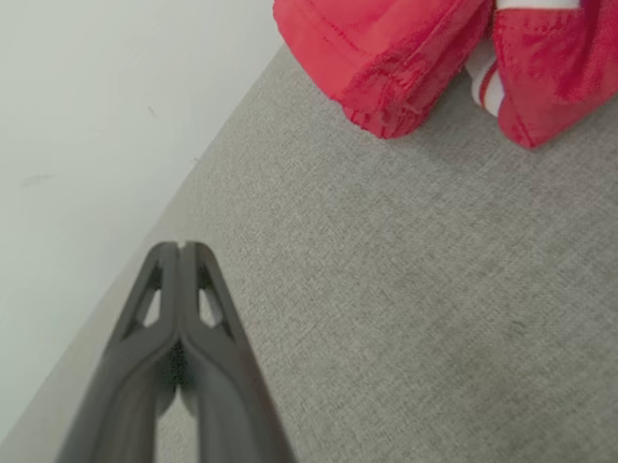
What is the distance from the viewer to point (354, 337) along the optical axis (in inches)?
8.50

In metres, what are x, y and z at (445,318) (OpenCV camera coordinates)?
(0.043, 0.028, 0.192)

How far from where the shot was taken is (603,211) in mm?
170

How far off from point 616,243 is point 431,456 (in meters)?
0.080

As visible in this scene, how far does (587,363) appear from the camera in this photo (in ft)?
0.518

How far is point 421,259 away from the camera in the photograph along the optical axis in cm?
20.9

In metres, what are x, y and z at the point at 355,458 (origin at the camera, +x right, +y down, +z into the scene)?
(0.014, 0.076, 0.194)

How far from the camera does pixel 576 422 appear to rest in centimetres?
15.4

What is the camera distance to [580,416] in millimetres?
154

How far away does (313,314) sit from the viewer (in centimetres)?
23.9

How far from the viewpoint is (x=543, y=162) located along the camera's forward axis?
19.0 centimetres

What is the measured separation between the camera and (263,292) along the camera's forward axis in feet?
0.887

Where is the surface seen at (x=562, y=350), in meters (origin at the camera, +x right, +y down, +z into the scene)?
(0.066, 0.032, 0.163)

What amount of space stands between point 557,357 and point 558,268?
0.084ft
